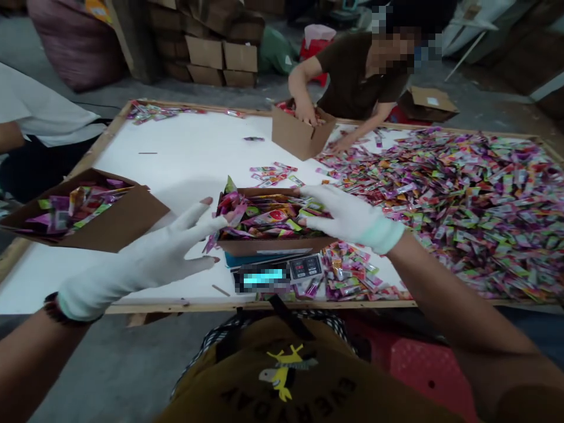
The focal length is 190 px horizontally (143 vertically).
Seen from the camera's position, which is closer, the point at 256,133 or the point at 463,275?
the point at 463,275

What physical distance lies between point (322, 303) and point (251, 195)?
477mm

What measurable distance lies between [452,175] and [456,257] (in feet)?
1.393

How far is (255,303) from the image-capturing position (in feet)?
1.828

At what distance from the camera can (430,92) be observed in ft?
4.164

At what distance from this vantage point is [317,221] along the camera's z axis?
26.2 centimetres

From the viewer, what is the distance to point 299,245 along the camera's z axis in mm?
441

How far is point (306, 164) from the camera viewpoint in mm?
887

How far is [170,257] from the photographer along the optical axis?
215 mm

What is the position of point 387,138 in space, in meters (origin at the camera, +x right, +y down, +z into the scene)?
(0.610, -0.559, 1.050)

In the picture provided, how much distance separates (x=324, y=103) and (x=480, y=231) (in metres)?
1.105

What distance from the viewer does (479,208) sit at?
2.390ft

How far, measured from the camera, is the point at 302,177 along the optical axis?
845mm

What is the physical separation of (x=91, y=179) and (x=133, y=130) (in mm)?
579

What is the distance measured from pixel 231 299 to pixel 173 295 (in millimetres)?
186

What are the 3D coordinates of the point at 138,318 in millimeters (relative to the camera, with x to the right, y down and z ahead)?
(-405, 403, 548)

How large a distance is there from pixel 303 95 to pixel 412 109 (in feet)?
3.594

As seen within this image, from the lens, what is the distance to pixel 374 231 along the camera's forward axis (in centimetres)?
21.8

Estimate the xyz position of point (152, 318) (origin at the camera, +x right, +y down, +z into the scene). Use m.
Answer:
(-0.381, 0.419, 0.567)
